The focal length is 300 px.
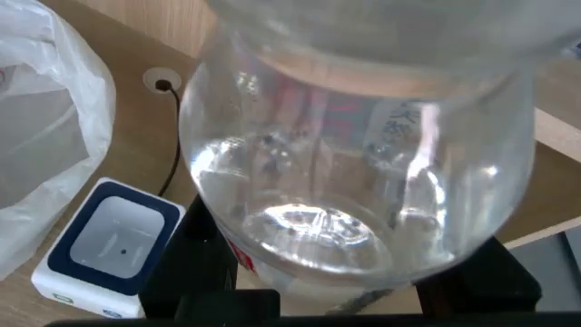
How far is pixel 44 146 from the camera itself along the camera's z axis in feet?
1.180

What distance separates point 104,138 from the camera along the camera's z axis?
0.317m

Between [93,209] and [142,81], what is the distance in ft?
0.842

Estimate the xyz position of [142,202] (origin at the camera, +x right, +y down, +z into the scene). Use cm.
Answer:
(-15.1, 4.2, 30.4)

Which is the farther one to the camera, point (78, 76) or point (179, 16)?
point (179, 16)

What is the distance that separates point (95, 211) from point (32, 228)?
0.048m

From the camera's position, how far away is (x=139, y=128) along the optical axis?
0.422 metres

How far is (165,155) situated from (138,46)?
0.229 meters

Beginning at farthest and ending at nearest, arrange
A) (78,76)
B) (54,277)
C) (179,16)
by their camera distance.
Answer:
(179,16)
(78,76)
(54,277)

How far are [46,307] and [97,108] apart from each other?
0.206 meters

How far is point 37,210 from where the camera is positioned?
0.260m

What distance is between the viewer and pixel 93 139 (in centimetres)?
31.9

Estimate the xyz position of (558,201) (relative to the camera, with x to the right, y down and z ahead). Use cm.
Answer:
(34.8, 5.2, 38.0)

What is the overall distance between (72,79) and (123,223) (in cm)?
18.0

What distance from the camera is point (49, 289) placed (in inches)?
10.29

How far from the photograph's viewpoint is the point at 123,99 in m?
0.440

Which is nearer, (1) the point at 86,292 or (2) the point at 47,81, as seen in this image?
(1) the point at 86,292

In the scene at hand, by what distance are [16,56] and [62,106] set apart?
0.227ft

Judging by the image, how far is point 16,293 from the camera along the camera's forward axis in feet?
0.924

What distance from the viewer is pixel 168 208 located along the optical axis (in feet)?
1.012

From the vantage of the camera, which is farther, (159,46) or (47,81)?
(159,46)

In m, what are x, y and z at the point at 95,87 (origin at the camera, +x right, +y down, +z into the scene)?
(-0.217, -0.083, 0.330)

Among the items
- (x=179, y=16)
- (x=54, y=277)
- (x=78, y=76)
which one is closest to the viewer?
(x=54, y=277)
